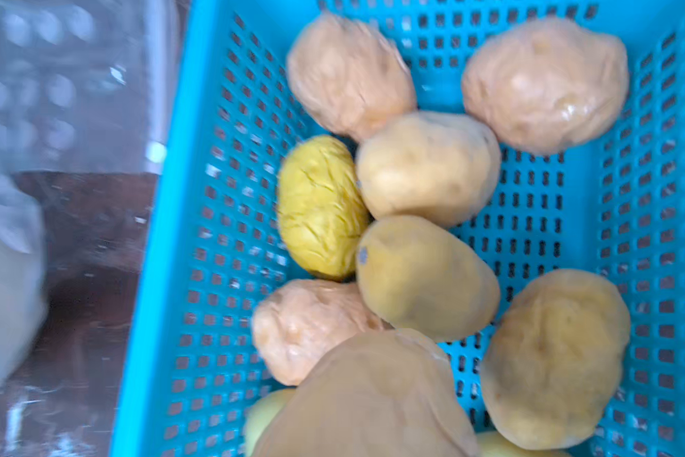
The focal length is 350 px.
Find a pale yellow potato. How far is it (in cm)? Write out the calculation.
Location: (553, 361)
Edge pixels: (512, 442), (599, 276)
Size in the image = sqrt((599 - 512)**2 + (442 - 276)**2) = 187 px
Actual size ~ 8.8 cm
Depth = focal length * actual size / size in the image = 350 * 8.8 / 187 = 16.5 cm
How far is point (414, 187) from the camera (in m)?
0.195
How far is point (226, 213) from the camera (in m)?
0.199
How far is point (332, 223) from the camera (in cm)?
21.0
